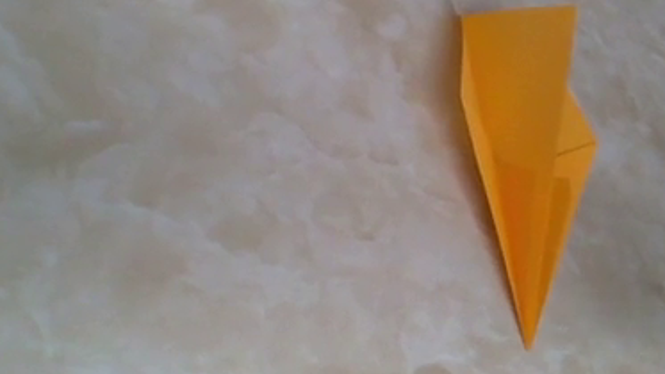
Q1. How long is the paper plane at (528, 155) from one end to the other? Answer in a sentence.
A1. The maximum extent of the paper plane at (528, 155) is roughly 160 millimetres.

